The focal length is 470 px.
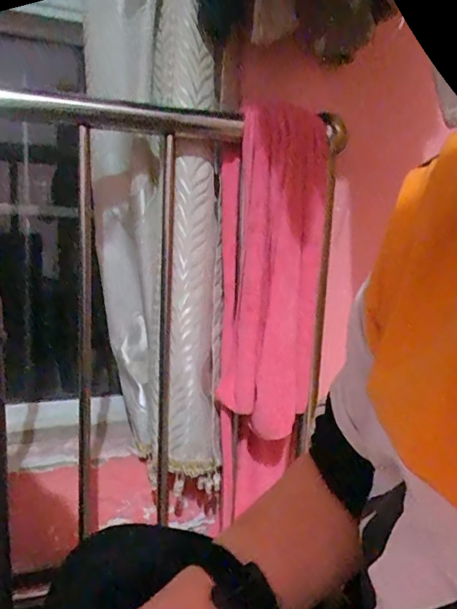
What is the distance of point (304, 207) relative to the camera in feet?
2.588

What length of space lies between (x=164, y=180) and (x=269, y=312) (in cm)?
26.6

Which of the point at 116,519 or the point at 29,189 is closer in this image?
the point at 116,519

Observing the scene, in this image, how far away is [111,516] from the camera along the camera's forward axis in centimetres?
87.8

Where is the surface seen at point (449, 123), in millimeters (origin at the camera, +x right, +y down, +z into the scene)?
(272, -223, 575)

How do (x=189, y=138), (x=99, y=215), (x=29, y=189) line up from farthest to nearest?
(x=29, y=189), (x=99, y=215), (x=189, y=138)

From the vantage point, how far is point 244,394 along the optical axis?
772mm

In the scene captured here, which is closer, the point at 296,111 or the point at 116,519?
the point at 296,111

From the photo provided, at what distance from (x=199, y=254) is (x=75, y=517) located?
1.690ft

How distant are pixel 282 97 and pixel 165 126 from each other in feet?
0.703

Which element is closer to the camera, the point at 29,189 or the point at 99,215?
the point at 99,215

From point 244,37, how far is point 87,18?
0.868 feet

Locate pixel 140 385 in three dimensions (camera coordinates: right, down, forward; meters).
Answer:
(-0.164, 0.150, 0.869)

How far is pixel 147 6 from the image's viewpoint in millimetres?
773

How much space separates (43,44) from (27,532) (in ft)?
2.615

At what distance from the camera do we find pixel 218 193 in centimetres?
78.1

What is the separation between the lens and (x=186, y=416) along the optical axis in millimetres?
793

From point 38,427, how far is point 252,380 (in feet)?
1.482

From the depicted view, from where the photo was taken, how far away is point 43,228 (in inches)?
43.97

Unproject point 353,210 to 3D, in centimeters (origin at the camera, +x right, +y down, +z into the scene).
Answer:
(25.7, -19.3, 96.0)

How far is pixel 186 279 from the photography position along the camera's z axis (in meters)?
0.764

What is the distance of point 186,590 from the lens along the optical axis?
0.301 metres

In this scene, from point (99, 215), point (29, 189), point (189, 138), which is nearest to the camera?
point (189, 138)
